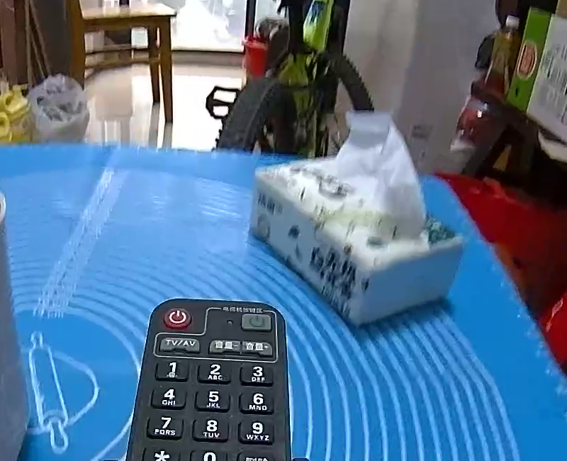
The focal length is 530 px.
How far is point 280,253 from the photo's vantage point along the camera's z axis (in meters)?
0.384

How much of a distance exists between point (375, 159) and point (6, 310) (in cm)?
26.5

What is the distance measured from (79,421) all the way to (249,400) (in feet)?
0.510

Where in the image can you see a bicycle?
(295, 87)

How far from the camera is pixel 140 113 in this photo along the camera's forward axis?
211.3 centimetres

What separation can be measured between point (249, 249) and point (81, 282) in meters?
0.125

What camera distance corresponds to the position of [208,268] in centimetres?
36.3

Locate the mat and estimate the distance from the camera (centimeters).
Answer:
(388, 420), 26.3 centimeters

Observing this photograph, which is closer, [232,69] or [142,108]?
[142,108]

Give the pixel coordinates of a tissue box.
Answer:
(352,250)

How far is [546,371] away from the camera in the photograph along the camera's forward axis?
31.9 centimetres

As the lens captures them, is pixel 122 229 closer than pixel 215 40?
Yes

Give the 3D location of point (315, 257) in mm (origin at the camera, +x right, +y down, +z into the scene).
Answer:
(21, 17, 347)

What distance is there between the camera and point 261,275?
0.364 m

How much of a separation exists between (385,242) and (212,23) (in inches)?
117.68

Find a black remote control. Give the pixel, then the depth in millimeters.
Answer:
(210, 428), 111 millimeters

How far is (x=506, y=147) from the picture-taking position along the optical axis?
1126 millimetres

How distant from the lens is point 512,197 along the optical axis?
1.013 meters

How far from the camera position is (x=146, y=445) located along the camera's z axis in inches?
4.19

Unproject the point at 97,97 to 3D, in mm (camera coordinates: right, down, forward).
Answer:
(-812, -635, 2268)

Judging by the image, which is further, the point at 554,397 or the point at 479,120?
the point at 479,120
